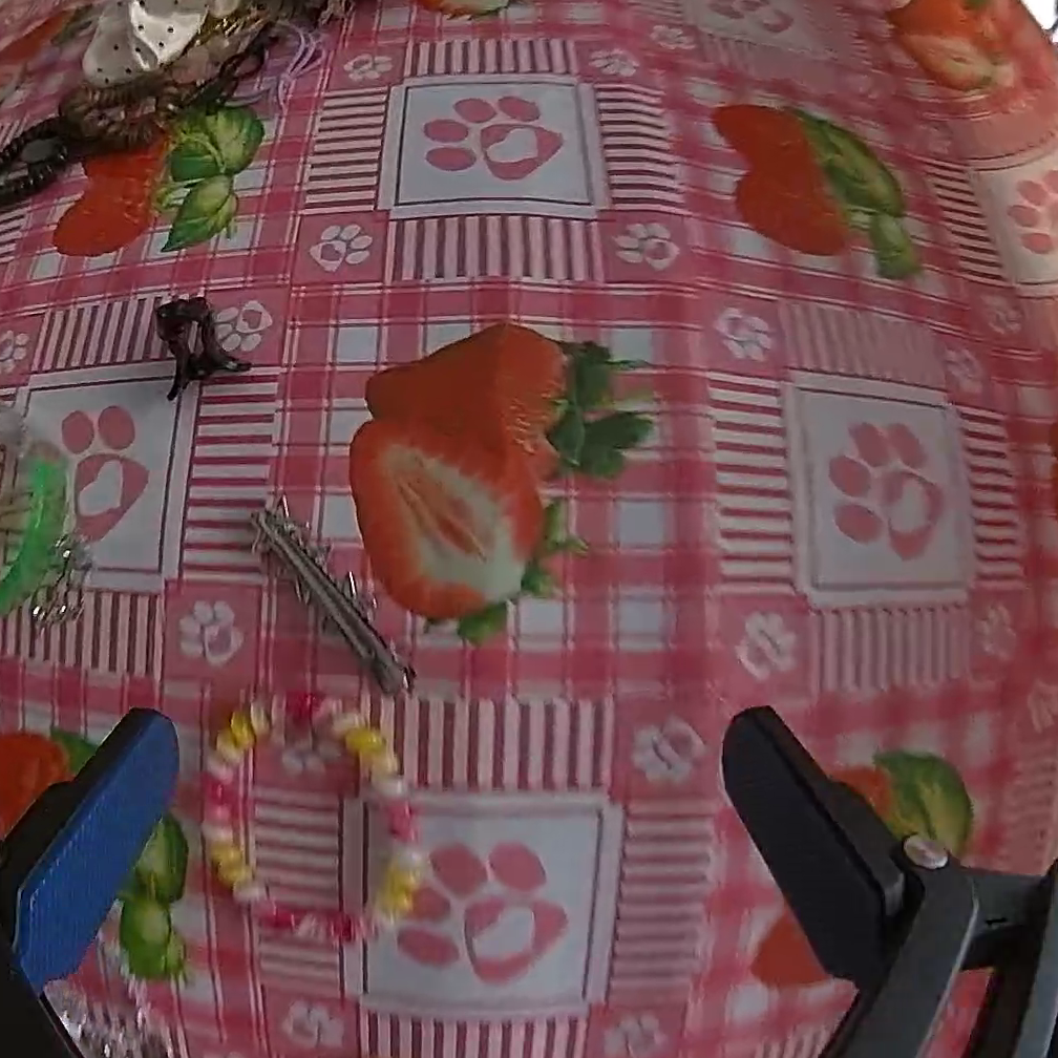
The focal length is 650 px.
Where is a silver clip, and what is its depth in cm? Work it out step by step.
Position in the image: (339, 604)
Edge pixels: (257, 512), (413, 682)
Span in the image = sqrt((413 - 257)^2 + (682 - 512)^2) = 231 px
Physical span ≈ 6.3 cm
Distance from the camera = focal length * physical span / span in the image = 650 * 6.3 / 231 = 17.7 cm
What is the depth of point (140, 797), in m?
0.094
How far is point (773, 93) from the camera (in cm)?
19.7
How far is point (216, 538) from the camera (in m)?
0.177
